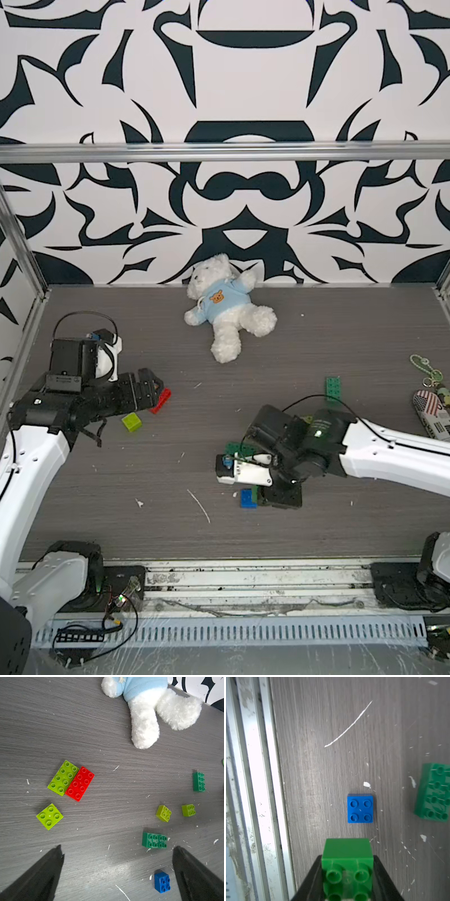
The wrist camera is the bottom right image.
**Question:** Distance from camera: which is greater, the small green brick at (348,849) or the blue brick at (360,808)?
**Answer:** The blue brick

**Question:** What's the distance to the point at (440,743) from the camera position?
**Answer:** 14.7 cm

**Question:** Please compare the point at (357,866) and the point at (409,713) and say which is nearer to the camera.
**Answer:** The point at (357,866)

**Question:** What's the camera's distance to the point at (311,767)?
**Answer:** 17.6 cm

